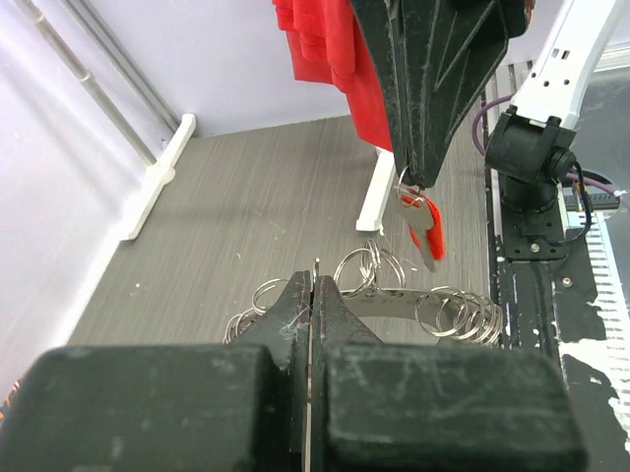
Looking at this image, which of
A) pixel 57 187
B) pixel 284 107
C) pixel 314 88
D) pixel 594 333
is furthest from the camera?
pixel 284 107

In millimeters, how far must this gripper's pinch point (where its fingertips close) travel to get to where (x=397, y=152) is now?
64

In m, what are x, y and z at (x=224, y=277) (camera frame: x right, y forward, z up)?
(-0.151, 0.646, -0.067)

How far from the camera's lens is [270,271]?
2.036 feet

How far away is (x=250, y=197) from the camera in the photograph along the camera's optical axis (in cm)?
73.7

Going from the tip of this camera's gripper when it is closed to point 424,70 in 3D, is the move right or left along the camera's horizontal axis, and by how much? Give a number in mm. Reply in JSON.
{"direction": "right", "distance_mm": 43}

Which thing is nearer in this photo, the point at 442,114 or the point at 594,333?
the point at 442,114

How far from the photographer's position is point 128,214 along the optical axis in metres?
0.839

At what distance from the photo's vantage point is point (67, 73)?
724mm

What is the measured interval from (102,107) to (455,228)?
0.655 metres

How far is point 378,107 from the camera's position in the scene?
45.9 centimetres

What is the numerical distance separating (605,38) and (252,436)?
1.631 feet

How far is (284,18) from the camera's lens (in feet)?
1.460

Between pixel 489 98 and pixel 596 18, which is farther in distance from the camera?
pixel 489 98

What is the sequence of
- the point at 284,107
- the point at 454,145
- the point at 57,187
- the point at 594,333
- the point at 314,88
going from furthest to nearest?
the point at 284,107 > the point at 314,88 > the point at 57,187 > the point at 454,145 > the point at 594,333

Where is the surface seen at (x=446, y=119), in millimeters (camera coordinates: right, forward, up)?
(56, 164, 50)

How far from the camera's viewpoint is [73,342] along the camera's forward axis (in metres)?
0.681

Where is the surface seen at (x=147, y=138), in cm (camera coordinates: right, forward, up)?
(-39.9, 90.9, 23.7)

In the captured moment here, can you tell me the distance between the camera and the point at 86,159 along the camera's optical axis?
761mm

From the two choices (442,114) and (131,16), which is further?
(131,16)

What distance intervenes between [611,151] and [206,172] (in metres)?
0.715

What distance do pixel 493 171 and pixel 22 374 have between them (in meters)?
0.835

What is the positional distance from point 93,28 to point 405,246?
74.6 centimetres

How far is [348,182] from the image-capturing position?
0.671 m

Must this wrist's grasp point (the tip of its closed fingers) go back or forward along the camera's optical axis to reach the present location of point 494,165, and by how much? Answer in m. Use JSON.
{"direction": "forward", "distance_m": 0.309}

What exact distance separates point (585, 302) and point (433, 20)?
0.429 m

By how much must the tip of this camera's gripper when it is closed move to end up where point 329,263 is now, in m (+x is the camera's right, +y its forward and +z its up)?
(0.023, 0.440, -0.022)
